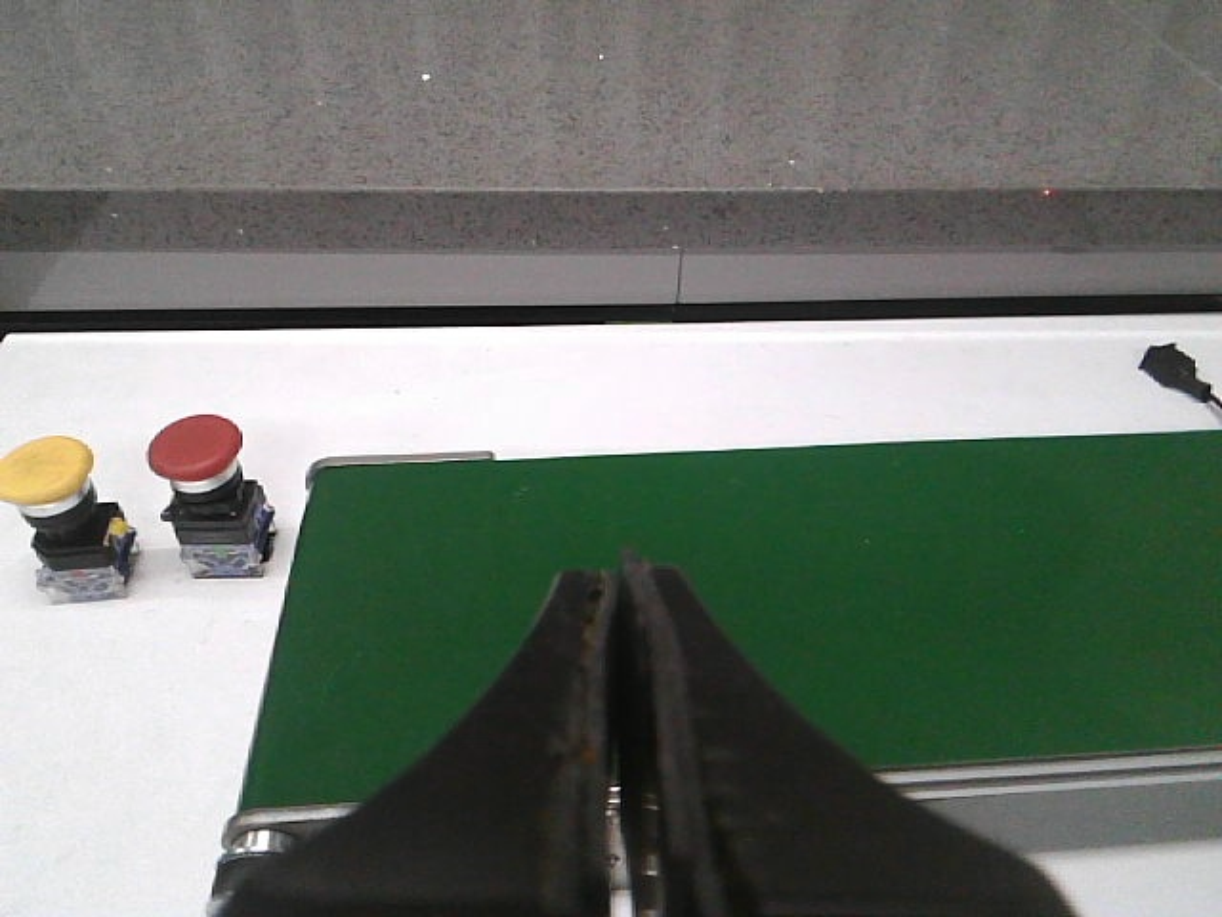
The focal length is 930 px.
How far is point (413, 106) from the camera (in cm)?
60.5
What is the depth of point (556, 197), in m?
0.532
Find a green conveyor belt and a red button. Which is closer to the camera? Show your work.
Green conveyor belt: at (986, 600), depth ≈ 35.7 cm
Red button: at (197, 447), depth ≈ 40.5 cm
Depths: 35.7 < 40.5
Closer to the camera: green conveyor belt
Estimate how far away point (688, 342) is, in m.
0.586
